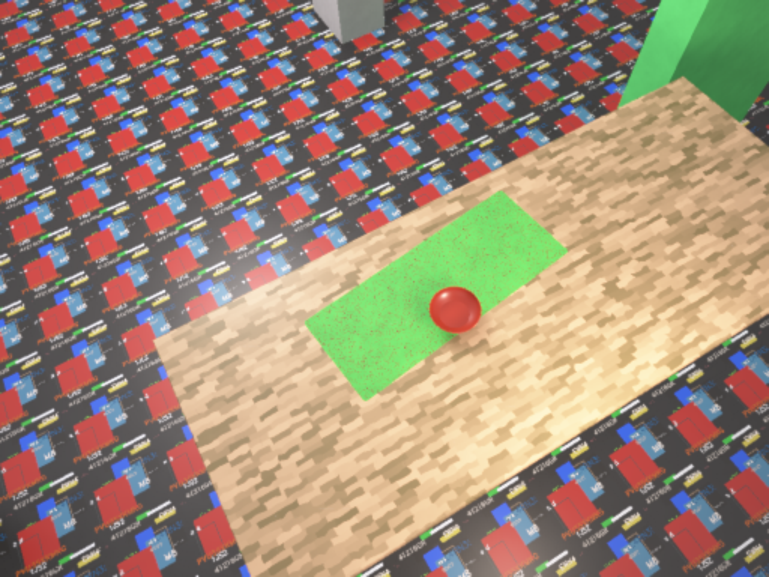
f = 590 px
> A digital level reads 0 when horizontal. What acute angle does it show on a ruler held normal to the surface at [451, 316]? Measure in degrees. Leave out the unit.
89
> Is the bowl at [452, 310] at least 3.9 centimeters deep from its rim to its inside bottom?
Nope.
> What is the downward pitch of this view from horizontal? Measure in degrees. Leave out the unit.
61
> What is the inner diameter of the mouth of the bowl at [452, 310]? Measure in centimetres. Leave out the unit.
9.8
